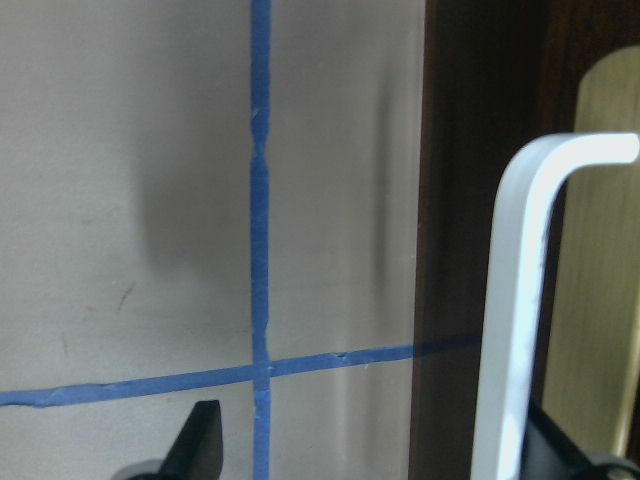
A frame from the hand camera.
how much do we translate the arm in the plane at right angles to the fingers to target the white handle
1) 2.0 inches right, 3.2 inches up
2) 2.0 inches left, 3.2 inches up
3) 2.0 inches left, 3.2 inches down
4) 2.0 inches right, 3.2 inches down
Answer: 1)
